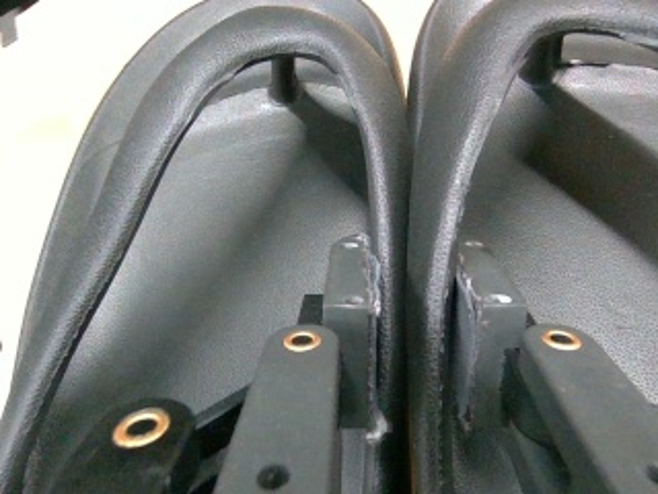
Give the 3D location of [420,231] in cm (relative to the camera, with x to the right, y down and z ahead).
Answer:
(1.9, -0.3, 8.9)

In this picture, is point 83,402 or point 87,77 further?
point 87,77

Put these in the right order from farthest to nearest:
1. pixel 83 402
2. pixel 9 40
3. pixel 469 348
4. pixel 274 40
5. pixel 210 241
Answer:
pixel 9 40 → pixel 210 241 → pixel 83 402 → pixel 274 40 → pixel 469 348

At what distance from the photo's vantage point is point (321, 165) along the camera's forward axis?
6.54 inches

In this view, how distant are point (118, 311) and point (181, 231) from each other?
1.37 inches

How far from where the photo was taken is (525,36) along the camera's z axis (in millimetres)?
94

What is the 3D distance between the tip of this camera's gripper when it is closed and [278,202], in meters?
0.068

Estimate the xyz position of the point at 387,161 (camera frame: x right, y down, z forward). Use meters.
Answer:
(0.013, -0.019, 0.100)

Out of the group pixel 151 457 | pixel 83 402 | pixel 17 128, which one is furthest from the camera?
pixel 17 128

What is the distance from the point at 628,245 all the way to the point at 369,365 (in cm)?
10.4

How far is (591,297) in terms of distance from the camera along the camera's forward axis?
0.121 meters

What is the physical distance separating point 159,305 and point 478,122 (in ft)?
0.389

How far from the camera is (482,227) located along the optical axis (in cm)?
13.6

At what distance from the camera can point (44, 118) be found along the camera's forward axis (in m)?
0.313

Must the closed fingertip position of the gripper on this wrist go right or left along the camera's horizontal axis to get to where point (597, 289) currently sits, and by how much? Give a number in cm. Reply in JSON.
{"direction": "right", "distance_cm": 5.9}

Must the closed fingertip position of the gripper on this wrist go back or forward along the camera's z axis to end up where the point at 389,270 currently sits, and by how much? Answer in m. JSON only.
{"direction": "back", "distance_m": 0.021}

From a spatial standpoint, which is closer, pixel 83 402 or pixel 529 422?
pixel 529 422

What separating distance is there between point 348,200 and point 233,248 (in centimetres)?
4.3

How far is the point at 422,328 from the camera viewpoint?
83mm

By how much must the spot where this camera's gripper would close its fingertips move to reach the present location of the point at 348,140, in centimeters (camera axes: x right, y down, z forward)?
(-1.1, -4.6, 5.7)

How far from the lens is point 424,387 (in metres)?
0.082

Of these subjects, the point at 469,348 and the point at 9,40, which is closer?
the point at 469,348

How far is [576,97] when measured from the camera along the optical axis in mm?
159

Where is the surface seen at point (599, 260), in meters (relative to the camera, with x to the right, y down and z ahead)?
(0.082, 0.004, 0.128)

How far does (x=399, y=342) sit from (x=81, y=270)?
2.82 inches

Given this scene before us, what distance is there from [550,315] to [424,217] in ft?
0.182

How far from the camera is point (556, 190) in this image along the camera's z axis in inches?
5.65
